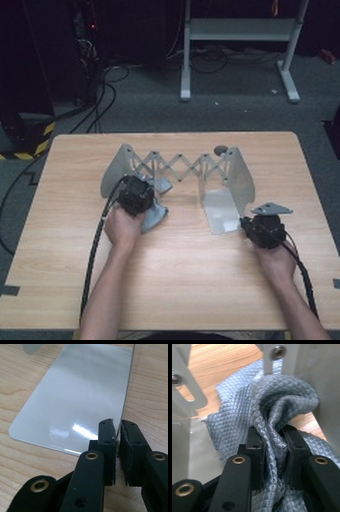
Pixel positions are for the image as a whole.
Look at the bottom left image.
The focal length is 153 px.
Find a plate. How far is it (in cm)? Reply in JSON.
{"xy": [75, 396], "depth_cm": 13.8}
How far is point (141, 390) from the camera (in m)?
0.141
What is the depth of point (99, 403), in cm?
13.4
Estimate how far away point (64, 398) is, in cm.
13.7
